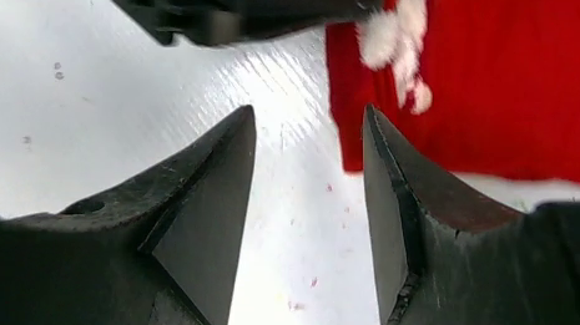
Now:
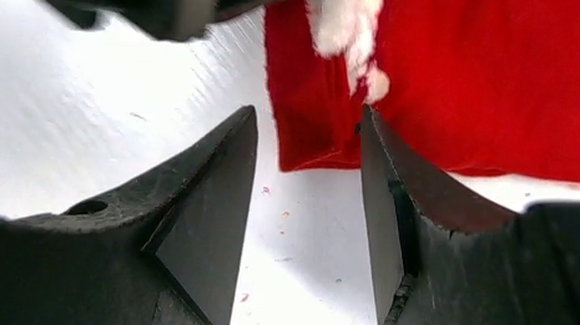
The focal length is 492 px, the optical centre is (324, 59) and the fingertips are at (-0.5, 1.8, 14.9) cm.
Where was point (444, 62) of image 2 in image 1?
[480, 75]
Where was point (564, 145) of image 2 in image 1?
out of view
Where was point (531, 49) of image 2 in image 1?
[566, 60]
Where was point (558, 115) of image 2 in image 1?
out of view
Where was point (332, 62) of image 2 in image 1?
[381, 76]
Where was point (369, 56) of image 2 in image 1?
[415, 72]
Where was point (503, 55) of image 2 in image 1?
[537, 67]
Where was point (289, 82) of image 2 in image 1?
[345, 94]
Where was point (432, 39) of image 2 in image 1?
[469, 54]
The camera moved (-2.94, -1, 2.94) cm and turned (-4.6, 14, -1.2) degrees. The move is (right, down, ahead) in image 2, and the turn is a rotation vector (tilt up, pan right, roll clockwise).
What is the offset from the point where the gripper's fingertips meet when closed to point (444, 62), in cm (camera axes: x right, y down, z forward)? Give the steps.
Same point in image 1: (480, 75)
Lens distortion: small
With the camera's turn undone = (480, 75) rotated by (4.6, -14, 1.2) degrees = (355, 37)
Shift in x = 355 − 444 = -89 px
Pixels from centre = 355 − 324 = 31 px
Depth = (focal length × move right − pixels from centre × move ahead) / shift = (492 × (-2.94) − 31 × 2.94) / (-89) = (-1446.48 − 91.14) / (-89) = -1537.62 / (-89) = 17.3 cm
Right of the camera = (x − centre x) × depth / focal length = (444 − 324) × 17.3 / 492 = 4.2 cm
Down from the camera = (y − centre y) × depth / focal length = (62 − 59) × 17.3 / 492 = 0.1 cm
Offset = (right, down, depth) − fingertips = (4.2, 0.1, 17.3) − (-0.5, 1.8, 14.9) = (4.7, -1.7, 2.4) cm
Between the fingers? no
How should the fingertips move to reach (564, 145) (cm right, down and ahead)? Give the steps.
Same point in image 1: out of view, so can't triangulate
Depth ≈ 17.8 cm
Right of the camera = (x − centre x) × depth / focal length = (564 − 324) × 17.8 / 492 = 8.7 cm
Down from the camera = (y − centre y) × depth / focal length = (145 − 59) × 17.8 / 492 = 3.1 cm
Offset = (right, down, depth) − fingertips = (8.7, 3.1, 17.8) − (-0.5, 1.8, 14.9) = (9.2, 1.3, 2.9) cm
Between the fingers? no
